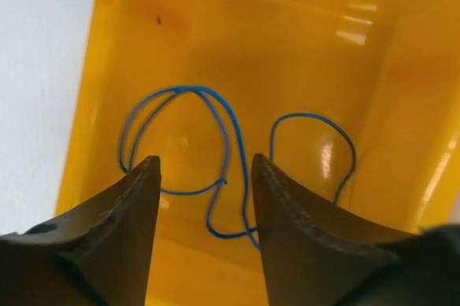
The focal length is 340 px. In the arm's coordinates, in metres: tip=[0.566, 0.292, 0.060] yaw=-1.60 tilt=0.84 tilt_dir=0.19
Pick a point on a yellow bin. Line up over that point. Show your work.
Yellow bin: pixel (350, 24)
Where the gripper would land: (216, 146)
Gap right in the picture ≈ 0.064 m
Gap up in the picture ≈ 0.060 m
Picture right, in the arm's axes = (cos(yaw), sin(yaw)) = (cos(-1.60), sin(-1.60)) = (-0.029, -1.000)
Picture up, in the arm's axes = (-sin(yaw), cos(yaw)) = (1.000, -0.029)
Move = gap right × picture right + gap up × picture up = 0.064 × (-0.029, -1.000) + 0.060 × (1.000, -0.029) = (0.058, -0.066) m
New position = tip + move = (0.566, 0.292) + (0.058, -0.066) = (0.624, 0.226) m
Length of the move = √(0.058² + (-0.066)²) = 0.088 m
Lined up before the move (within 0.02 m)? 0.088 ≥ 0.02, so no
